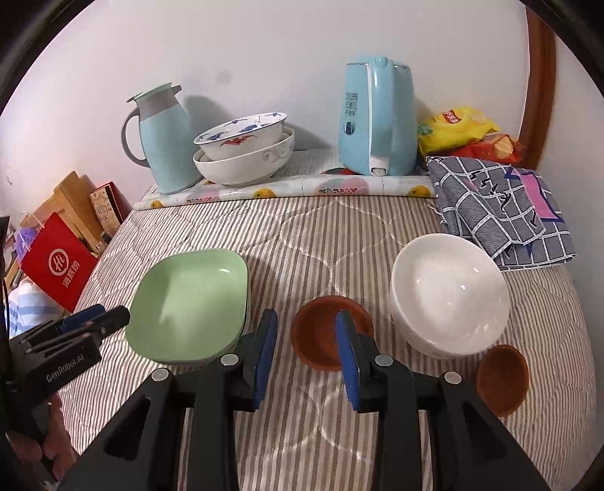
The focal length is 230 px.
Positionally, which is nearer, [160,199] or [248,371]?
[248,371]

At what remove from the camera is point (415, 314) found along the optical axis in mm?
203

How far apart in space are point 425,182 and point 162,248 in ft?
1.45

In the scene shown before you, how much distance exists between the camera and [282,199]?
37.1cm

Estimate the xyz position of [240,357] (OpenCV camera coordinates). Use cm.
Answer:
(-2.5, 3.8, 7.9)

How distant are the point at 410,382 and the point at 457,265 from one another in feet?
0.63

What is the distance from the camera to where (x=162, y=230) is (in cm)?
36.9

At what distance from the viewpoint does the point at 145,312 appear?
0.713 ft

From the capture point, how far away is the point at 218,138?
0.42 metres

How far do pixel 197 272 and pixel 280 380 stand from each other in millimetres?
167

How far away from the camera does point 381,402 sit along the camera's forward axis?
6.2cm

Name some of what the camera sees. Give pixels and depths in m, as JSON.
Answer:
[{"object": "brown dish", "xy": [321, 332], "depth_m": 0.216}, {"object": "soft bed", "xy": [302, 234], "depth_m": 0.315}]

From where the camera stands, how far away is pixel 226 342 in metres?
0.21

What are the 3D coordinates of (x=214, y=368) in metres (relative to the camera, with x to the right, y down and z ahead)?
(-0.032, 0.039, 0.071)

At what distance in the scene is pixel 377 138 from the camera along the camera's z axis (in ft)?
0.91

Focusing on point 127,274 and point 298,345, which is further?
point 127,274

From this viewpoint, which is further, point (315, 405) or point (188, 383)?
point (315, 405)

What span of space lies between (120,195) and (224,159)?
62.0 centimetres
